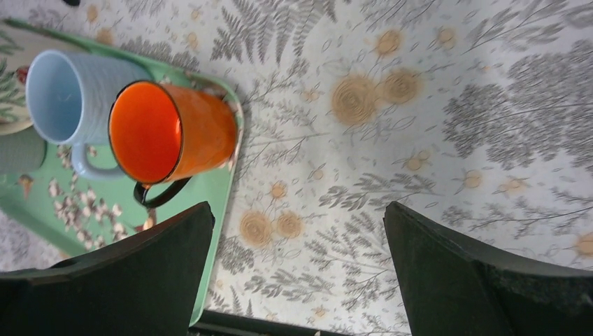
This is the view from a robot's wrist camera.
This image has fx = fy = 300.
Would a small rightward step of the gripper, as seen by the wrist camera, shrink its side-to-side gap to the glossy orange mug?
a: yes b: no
b: no
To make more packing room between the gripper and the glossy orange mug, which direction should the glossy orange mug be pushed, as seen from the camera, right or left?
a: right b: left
b: left
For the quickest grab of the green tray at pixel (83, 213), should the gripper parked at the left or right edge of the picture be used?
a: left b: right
a: left
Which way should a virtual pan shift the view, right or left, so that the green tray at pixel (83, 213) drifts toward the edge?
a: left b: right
b: right
